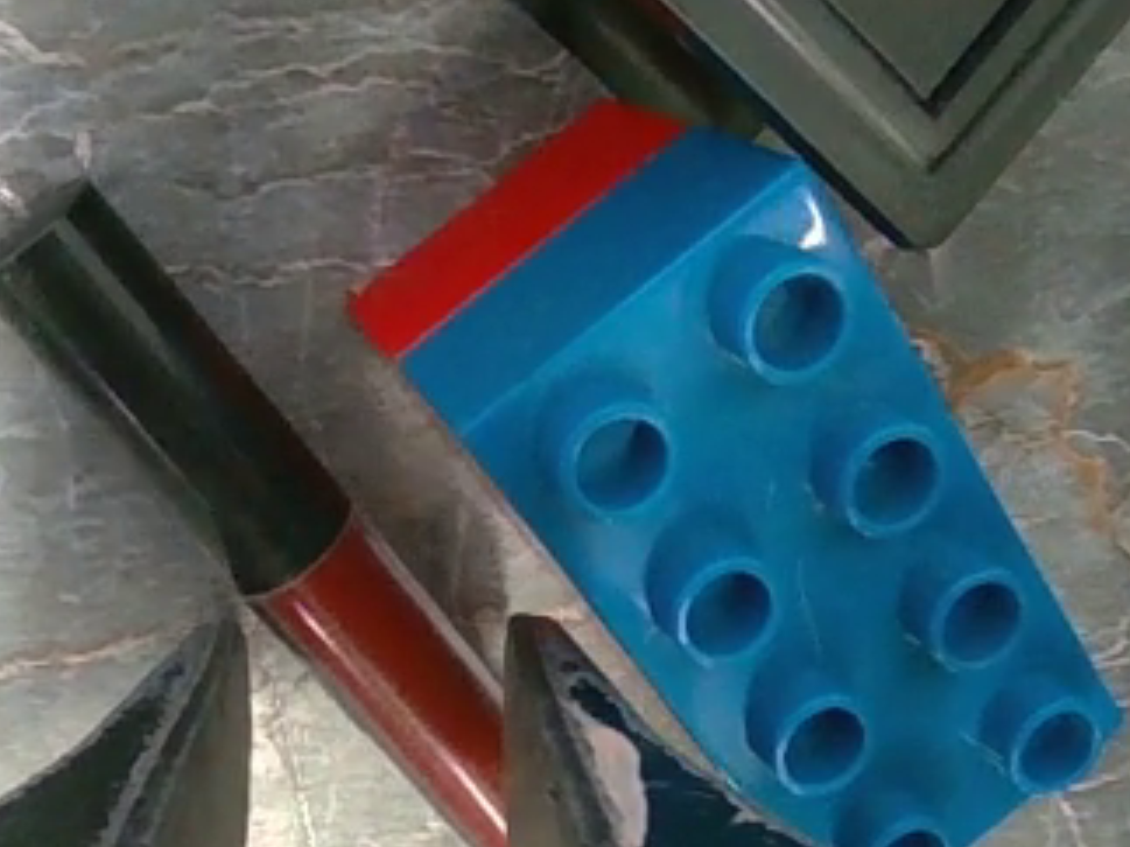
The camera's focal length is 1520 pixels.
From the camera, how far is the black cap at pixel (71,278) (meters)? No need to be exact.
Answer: The black cap at pixel (71,278) sits about 0.13 meters away.
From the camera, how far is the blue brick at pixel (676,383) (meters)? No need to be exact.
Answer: The blue brick at pixel (676,383) sits about 0.11 meters away.
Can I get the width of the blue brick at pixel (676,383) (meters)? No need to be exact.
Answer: Probably around 0.03 meters.
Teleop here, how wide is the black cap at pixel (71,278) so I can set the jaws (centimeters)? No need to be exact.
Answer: Somewhere near 1 centimeter.
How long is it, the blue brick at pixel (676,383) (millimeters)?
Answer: around 65 millimeters
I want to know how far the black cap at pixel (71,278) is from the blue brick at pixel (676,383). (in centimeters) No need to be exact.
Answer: Just about 5 centimeters.
